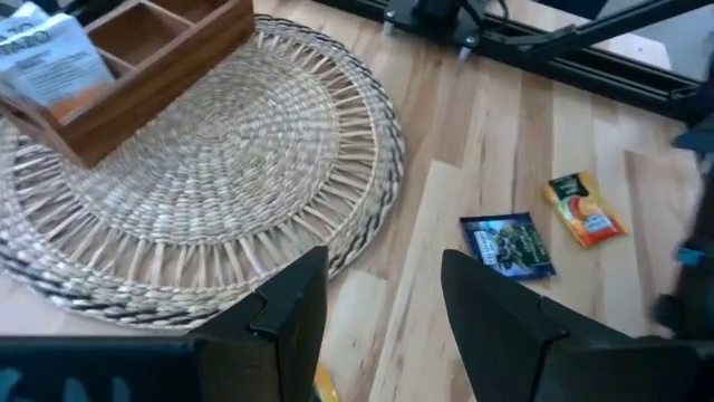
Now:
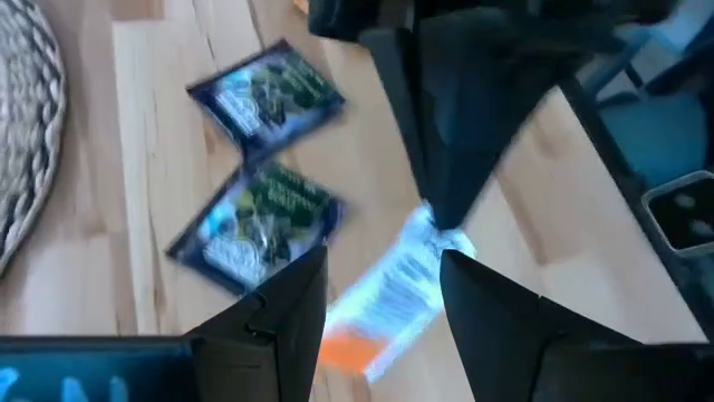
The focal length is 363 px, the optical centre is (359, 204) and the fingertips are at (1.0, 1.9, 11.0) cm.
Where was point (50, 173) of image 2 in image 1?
[376, 232]
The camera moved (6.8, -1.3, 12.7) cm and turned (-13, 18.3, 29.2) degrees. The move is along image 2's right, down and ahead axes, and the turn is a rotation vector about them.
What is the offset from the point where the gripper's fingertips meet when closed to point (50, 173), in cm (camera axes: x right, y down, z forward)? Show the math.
In image 1: (376, 232)
Lens distortion: small
With the camera's turn undone = (376, 232) rotated by (13, -18.3, -29.2) degrees = (253, 169)
Disparity in x = 253 - 50 = 203 px
Pixels from centre = 253 - 359 = -106 px
Depth = (focal length · move right - pixels from centre · move ahead) / disparity = (363 · 6.8 - (-106) · 12.7) / 203 = (2468.4 - (-1346.2)) / 203 = 3814.6 / 203 = 18.8 cm
Right of the camera ≈ -16.3 cm
Down from the camera ≈ -1.6 cm
Offset = (right, down, depth) - fingertips = (-16.3, -1.6, 18.8) - (1.0, 1.9, 11.0) = (-17.3, -3.5, 7.8) cm
Between the fingers? no
